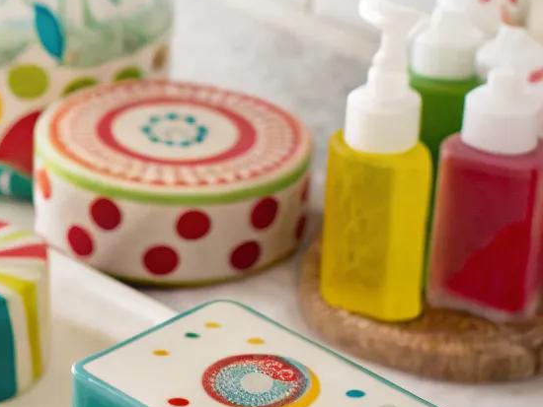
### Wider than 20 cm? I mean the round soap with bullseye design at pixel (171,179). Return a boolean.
false

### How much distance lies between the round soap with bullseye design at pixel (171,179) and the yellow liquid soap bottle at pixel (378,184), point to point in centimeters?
7.4

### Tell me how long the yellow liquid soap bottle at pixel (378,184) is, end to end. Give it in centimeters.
9.3

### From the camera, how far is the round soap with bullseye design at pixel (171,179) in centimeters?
81.9

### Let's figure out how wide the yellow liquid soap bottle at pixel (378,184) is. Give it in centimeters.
3.1

